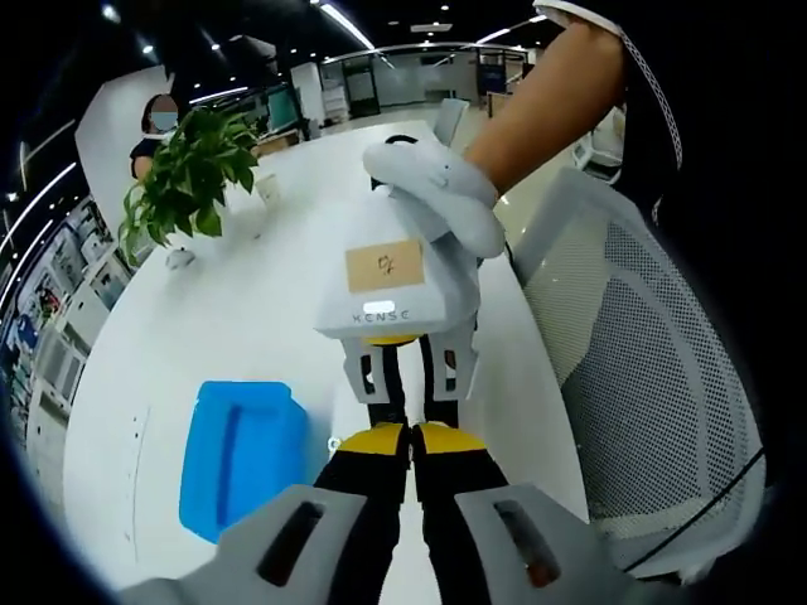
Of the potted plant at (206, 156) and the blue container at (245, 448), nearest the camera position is the blue container.
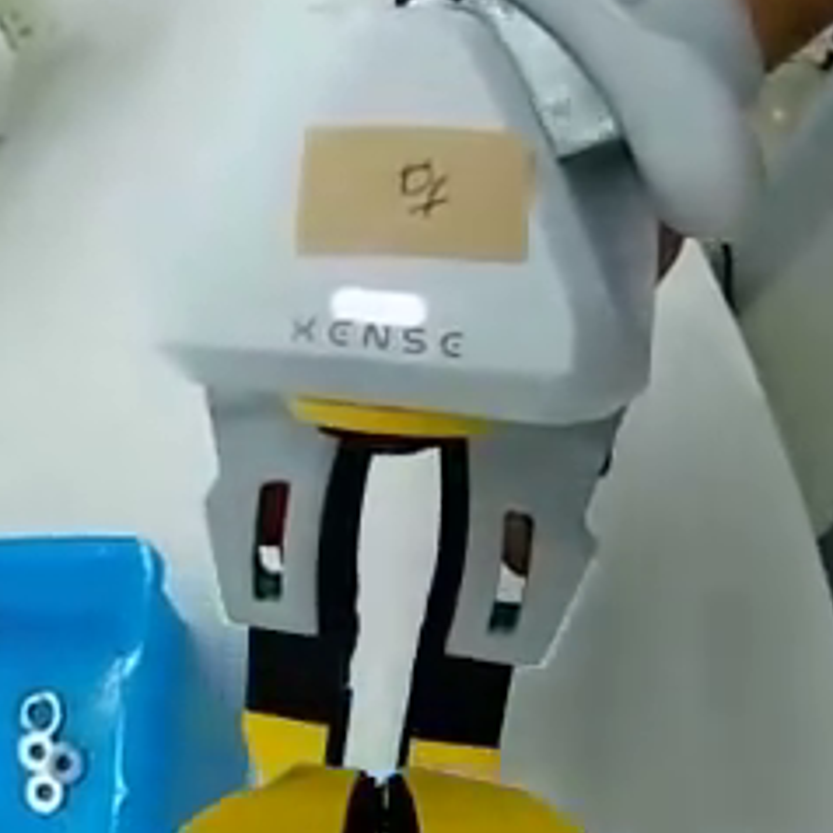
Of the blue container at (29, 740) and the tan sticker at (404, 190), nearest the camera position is the tan sticker.
